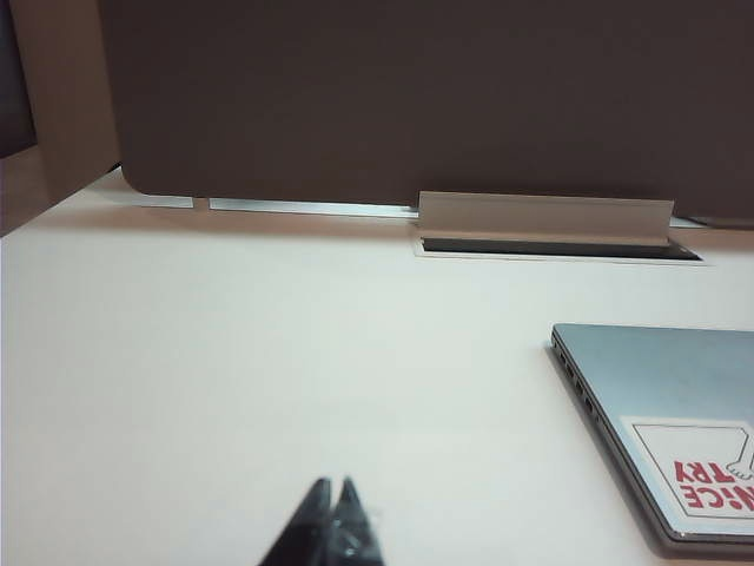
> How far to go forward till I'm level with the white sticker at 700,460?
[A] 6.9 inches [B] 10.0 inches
[A]
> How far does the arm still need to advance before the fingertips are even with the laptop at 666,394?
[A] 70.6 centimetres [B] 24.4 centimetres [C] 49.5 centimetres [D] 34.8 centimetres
[B]
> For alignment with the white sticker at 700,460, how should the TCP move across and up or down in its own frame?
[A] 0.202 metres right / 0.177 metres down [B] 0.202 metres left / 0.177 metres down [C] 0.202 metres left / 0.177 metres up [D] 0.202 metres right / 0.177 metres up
[A]
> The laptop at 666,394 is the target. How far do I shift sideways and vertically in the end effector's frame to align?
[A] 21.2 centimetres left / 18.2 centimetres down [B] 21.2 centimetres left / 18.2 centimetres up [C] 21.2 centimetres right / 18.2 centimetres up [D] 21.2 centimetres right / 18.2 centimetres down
[D]
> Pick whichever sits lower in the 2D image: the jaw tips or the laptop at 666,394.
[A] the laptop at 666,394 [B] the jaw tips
[B]
